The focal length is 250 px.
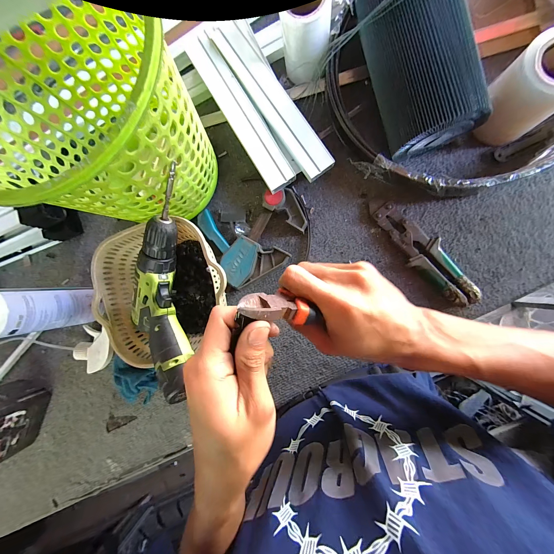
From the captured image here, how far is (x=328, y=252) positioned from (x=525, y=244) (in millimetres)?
286

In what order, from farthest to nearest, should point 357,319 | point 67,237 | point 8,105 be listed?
point 67,237 > point 8,105 > point 357,319

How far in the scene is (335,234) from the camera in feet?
1.316

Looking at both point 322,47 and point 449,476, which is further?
point 322,47

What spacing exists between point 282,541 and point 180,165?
37.3 cm

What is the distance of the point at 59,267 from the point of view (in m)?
0.484

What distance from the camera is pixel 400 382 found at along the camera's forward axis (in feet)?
0.985

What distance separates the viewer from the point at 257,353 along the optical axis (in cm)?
16.3

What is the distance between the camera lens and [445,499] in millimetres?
175

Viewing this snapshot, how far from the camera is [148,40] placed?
0.184 metres

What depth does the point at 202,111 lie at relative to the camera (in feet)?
1.447

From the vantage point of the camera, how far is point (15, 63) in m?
0.285

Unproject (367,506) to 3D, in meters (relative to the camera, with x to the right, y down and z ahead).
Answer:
(0.069, 0.176, 0.188)

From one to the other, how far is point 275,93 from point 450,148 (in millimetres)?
288

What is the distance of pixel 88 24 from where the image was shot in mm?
287

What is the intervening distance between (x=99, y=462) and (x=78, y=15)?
686 millimetres

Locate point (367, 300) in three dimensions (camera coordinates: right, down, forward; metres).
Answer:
(0.066, 0.017, 0.179)

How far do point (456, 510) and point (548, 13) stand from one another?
0.664m

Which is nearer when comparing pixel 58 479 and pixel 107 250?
pixel 107 250

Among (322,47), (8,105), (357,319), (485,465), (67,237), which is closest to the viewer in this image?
(357,319)

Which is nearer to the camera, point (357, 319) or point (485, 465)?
point (357, 319)

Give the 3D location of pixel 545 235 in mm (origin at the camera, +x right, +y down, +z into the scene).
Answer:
(394, -60, 359)

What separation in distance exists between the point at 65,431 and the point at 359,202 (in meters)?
0.695
